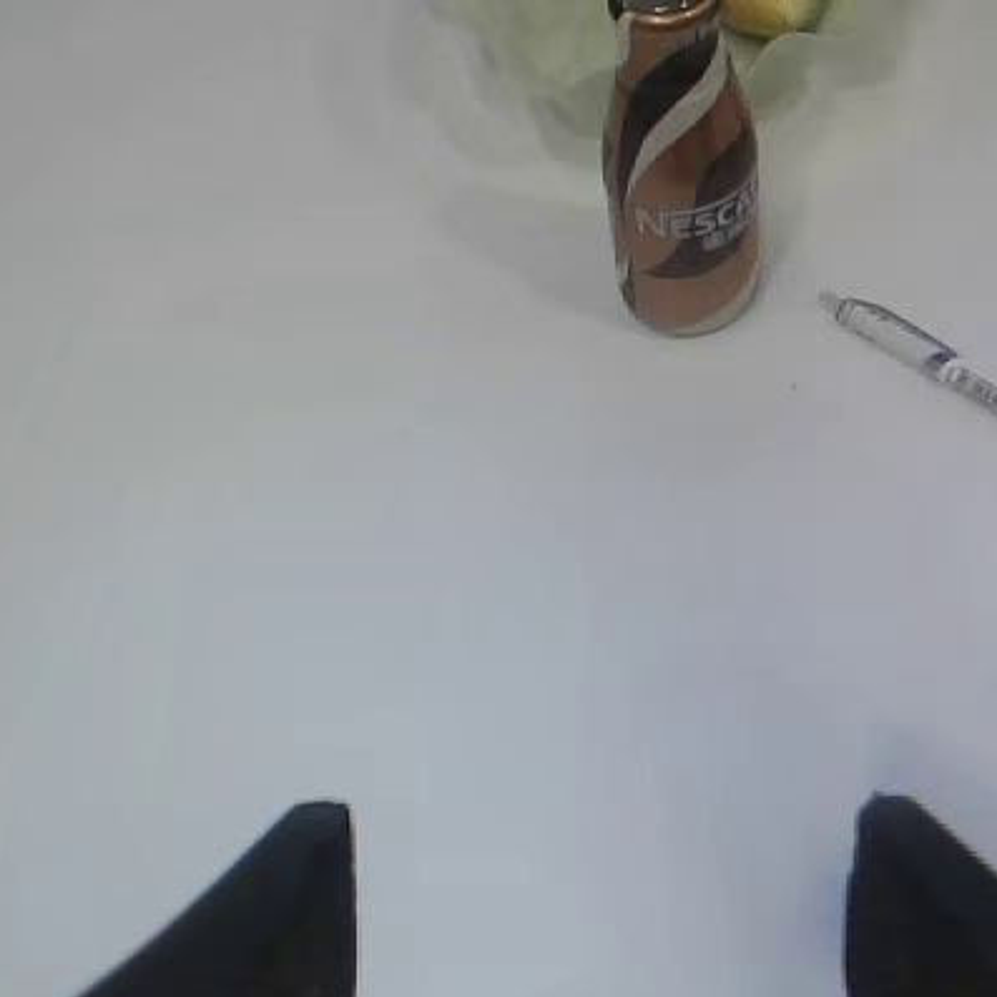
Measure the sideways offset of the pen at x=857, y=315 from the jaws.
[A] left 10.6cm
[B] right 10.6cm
[B] right 10.6cm
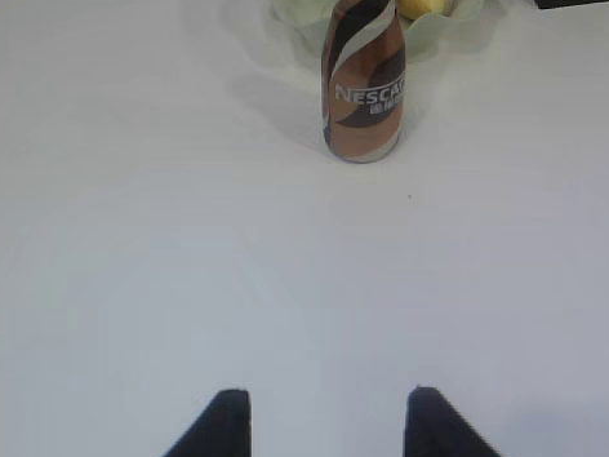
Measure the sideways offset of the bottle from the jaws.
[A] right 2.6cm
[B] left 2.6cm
[A] right 2.6cm
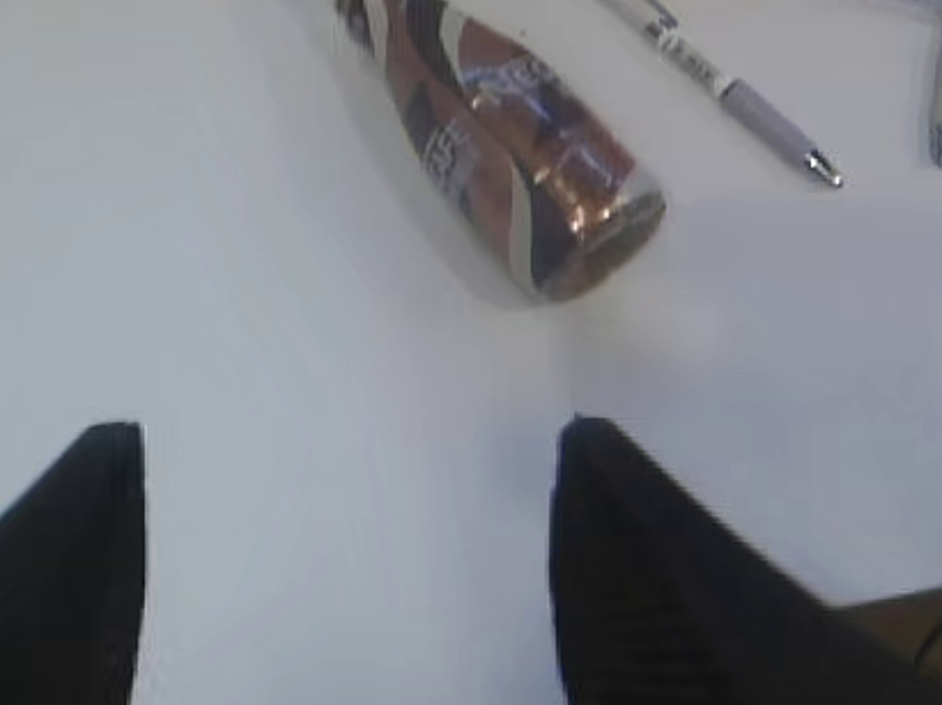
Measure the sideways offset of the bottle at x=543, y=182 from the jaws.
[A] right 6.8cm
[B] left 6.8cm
[A] right 6.8cm
